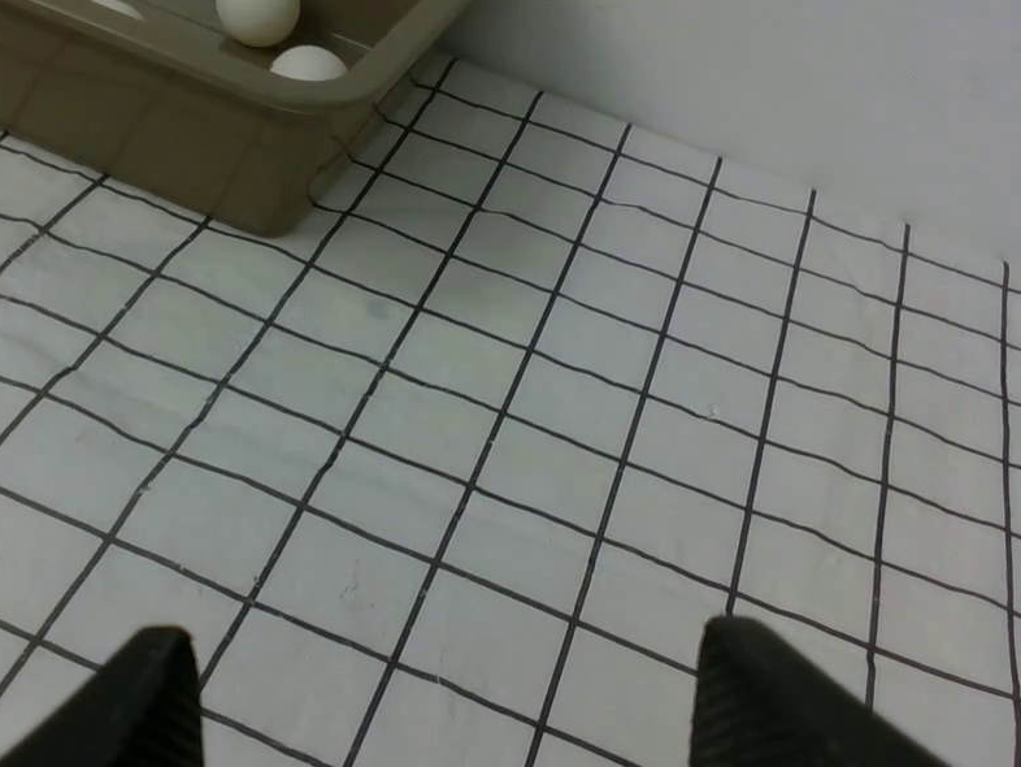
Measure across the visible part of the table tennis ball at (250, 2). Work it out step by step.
Physical size ~ 4.0 cm
Opposite edges: (216, 2), (299, 2)
Size in pixels = 299 - 216 = 83 px
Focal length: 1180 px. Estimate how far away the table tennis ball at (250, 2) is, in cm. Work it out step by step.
Distance = focal length * physical size / size in pixels = 1180 * 4.0 / 83 = 56.9 cm
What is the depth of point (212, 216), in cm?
48.4
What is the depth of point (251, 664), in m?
0.346
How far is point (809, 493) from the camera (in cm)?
43.9
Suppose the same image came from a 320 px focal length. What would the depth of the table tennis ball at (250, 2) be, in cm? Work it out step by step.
Distance = focal length * physical size / size in pixels = 320 * 4.0 / 83 = 15.4 cm
